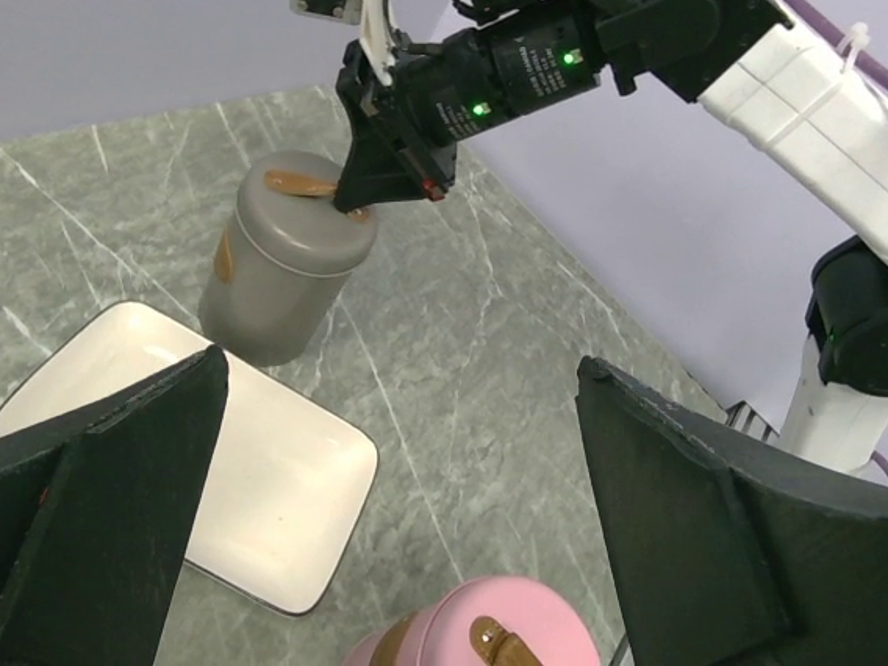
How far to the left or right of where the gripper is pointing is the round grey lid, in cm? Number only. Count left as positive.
+8.6
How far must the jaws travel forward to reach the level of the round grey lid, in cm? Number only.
22.8
